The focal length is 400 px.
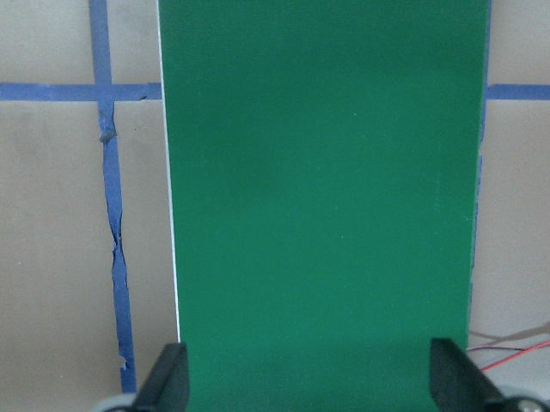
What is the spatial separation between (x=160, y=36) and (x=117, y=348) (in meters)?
0.20

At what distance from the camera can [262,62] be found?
180 mm

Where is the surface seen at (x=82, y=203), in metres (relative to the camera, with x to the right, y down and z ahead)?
(-0.123, -0.001, 0.254)

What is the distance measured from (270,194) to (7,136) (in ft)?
0.57

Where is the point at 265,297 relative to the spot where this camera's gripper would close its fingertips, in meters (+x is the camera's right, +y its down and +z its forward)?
(-0.018, -0.012, 0.039)

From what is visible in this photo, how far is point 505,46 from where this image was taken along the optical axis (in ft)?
0.85

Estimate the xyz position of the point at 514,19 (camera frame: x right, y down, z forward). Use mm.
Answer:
(153, -121, 256)

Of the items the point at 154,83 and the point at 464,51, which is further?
the point at 154,83

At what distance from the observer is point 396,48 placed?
0.603 ft

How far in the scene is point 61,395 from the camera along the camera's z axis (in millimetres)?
275

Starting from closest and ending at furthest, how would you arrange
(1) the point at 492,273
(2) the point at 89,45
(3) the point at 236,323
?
(3) the point at 236,323 < (2) the point at 89,45 < (1) the point at 492,273

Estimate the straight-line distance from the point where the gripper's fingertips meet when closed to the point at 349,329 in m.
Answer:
0.05

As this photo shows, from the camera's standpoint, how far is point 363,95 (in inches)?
7.33

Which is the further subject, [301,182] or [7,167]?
[7,167]

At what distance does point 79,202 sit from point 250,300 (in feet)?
0.44

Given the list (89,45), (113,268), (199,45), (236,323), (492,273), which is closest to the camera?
(199,45)

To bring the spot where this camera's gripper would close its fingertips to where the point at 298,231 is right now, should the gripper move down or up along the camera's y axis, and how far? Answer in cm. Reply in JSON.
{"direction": "up", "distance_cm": 4.5}

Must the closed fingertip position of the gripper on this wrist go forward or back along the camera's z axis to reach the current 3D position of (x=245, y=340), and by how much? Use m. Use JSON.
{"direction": "forward", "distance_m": 0.042}

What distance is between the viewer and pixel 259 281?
7.76 inches

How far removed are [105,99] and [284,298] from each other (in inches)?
6.37

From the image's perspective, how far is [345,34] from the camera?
0.18 m

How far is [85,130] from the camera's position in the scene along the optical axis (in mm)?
247

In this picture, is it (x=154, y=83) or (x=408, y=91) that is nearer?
(x=408, y=91)

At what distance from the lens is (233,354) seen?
0.665 feet

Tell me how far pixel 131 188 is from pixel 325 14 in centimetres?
15.7

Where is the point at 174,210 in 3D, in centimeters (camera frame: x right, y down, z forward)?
(-4.8, 0.2, 18.7)

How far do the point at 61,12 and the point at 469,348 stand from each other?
0.35 m
